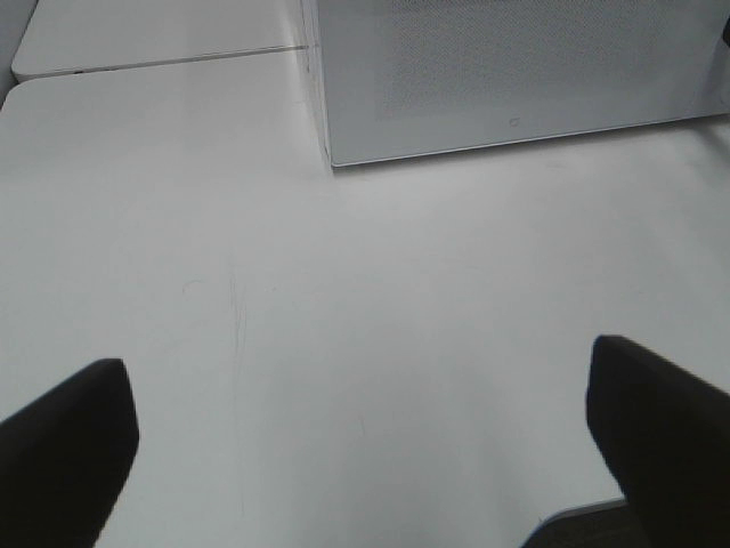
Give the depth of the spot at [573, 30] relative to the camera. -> 46.1 centimetres
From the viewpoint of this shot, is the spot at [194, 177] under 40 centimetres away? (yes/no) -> no
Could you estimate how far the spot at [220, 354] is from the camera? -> 41.5 centimetres
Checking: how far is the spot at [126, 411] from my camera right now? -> 11.7 centimetres
